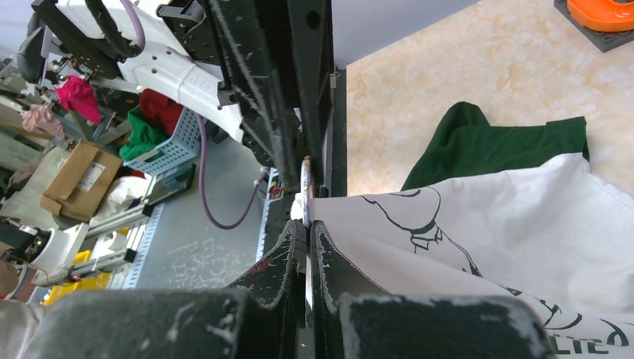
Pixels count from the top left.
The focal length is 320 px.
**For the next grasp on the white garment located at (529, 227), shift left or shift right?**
right

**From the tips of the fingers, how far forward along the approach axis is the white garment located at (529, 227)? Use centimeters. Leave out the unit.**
9.7

